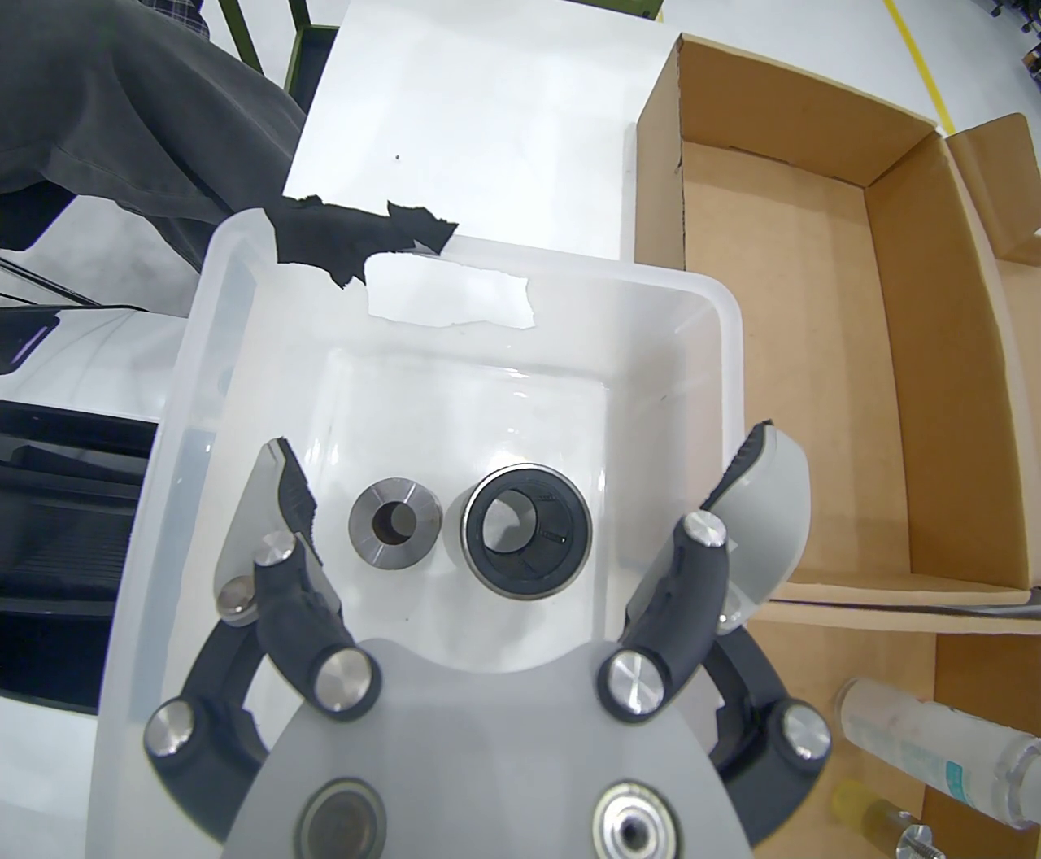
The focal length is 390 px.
### How much is the width of the black-rimmed metal cylindrical bearing near [550, 559] in cm? Round it. Digits only.
5

### What depth does the camera see the black-rimmed metal cylindrical bearing near [550, 559] at in cm? Round it. Digits only.
16

